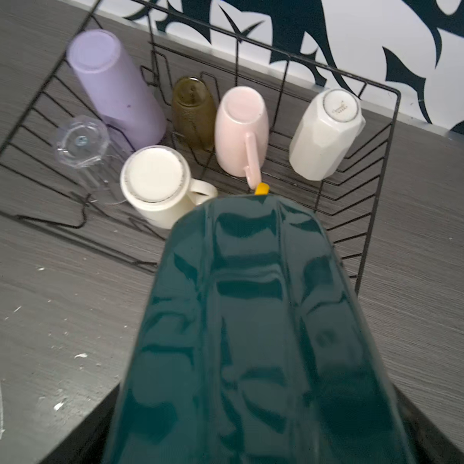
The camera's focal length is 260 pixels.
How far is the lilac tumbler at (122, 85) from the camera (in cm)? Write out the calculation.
Physical size ~ 6.8 cm
Endpoints: (93, 104), (140, 75)
Size in the image = sqrt((140 - 93)**2 + (104 - 75)**2) = 55 px
Depth = focal length * physical size / size in the image = 260 * 6.8 / 55 = 32.1 cm
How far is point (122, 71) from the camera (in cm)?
30.9
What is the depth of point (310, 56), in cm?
48.4
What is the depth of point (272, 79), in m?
0.499
